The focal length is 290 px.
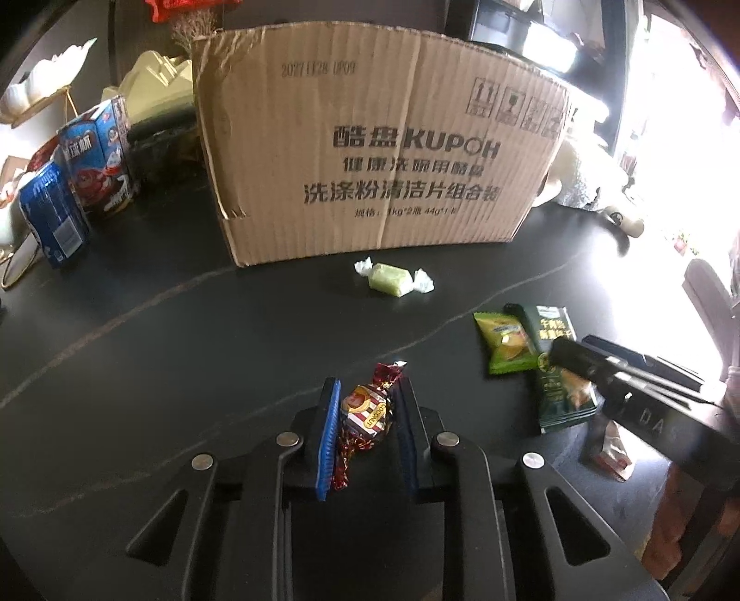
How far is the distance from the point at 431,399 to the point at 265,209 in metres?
0.14

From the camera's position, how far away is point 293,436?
0.08 metres

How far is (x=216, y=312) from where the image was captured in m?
0.16

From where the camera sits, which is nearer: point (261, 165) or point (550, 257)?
point (261, 165)

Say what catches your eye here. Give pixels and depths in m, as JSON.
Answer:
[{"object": "pale green wrapped candy", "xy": [392, 279], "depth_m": 0.175}, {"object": "cardboard box", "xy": [370, 153], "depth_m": 0.134}]

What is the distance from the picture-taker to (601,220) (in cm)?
32.3

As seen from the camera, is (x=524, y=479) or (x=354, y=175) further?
(x=354, y=175)

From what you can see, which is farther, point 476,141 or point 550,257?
point 550,257

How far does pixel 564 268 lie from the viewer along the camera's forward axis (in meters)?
0.22

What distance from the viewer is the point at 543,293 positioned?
19.9 centimetres

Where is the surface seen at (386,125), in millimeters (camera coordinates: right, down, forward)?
(10, -96, 122)

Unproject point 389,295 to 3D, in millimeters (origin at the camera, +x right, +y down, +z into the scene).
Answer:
(15, -12, 180)

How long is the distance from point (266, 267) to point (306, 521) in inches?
6.17

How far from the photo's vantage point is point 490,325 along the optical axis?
16.6cm

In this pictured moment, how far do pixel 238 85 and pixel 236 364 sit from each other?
0.463 feet

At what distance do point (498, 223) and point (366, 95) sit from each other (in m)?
0.15

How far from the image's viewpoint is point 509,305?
0.595 ft

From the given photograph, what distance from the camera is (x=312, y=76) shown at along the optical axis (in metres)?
0.09
